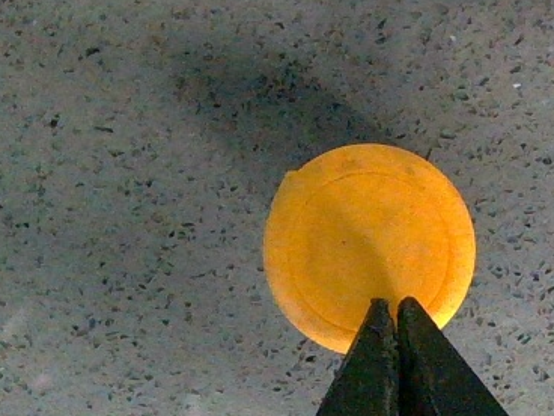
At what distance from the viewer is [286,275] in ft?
0.339

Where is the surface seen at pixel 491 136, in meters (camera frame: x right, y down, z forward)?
(0.061, -0.020, 0.163)

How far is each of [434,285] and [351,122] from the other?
0.080 meters

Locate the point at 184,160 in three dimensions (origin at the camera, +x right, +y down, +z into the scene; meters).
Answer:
(-0.026, -0.014, 0.175)

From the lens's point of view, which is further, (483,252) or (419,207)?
(483,252)

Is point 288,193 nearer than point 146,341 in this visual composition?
Yes

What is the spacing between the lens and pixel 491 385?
0.165 metres

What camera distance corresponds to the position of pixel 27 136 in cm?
18.1

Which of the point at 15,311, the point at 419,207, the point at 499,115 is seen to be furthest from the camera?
the point at 15,311

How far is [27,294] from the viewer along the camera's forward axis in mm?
183

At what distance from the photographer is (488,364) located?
0.165 meters

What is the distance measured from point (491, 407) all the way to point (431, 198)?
0.038 m

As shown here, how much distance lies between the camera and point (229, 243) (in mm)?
173

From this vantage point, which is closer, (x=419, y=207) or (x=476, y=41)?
(x=419, y=207)

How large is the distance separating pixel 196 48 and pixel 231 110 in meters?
0.021

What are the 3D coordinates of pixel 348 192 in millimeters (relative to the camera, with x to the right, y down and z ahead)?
(12, -3, 101)

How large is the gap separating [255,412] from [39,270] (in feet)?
0.243

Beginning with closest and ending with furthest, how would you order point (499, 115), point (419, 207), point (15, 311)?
1. point (419, 207)
2. point (499, 115)
3. point (15, 311)

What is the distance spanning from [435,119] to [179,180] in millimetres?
75

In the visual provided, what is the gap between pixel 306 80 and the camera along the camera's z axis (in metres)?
0.170

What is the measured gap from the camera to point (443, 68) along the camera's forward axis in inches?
6.48

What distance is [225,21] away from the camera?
0.173m

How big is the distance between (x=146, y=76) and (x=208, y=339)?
0.077 meters
